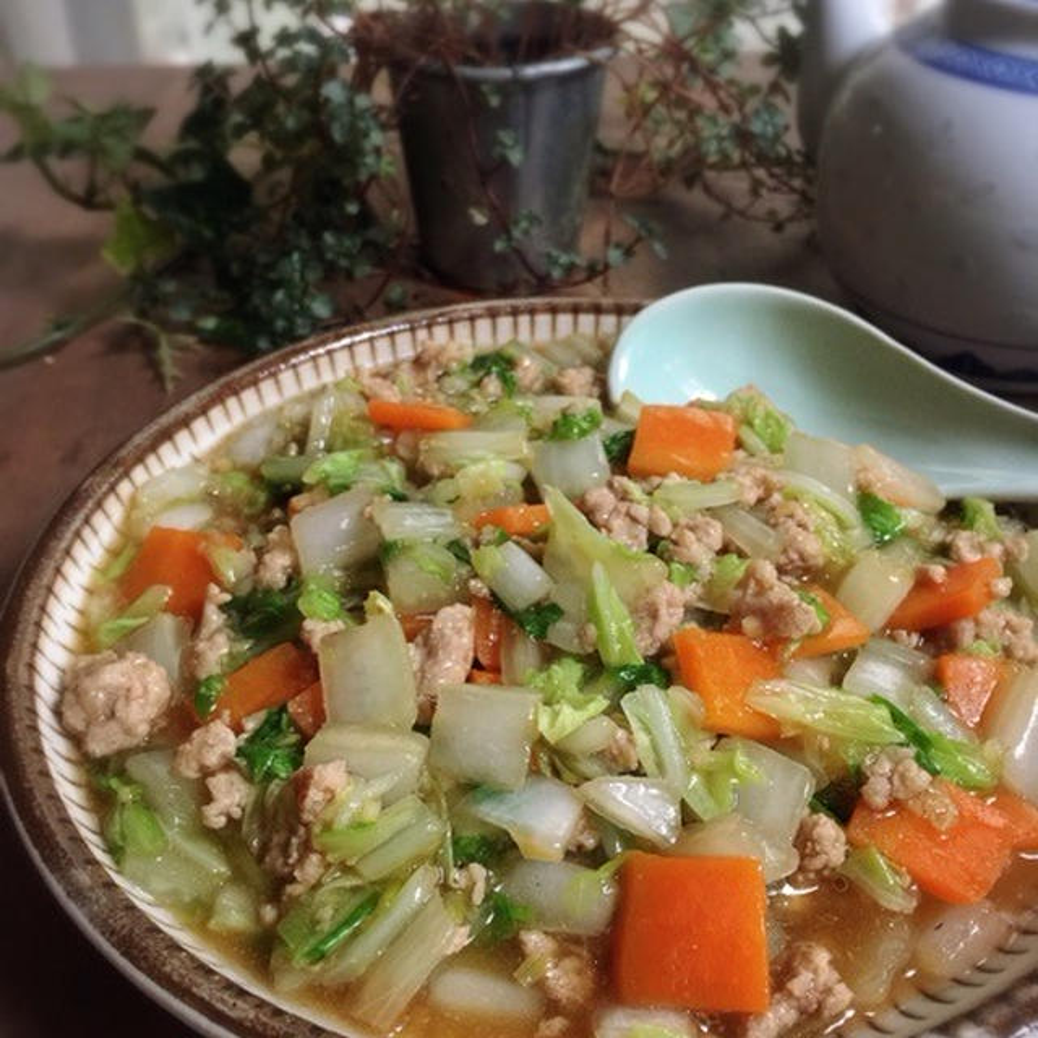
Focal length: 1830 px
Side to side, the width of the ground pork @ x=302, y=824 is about 1.1 cm.
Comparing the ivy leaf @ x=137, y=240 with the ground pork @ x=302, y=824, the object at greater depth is the ivy leaf.
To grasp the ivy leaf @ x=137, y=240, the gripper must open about 2.2 cm.
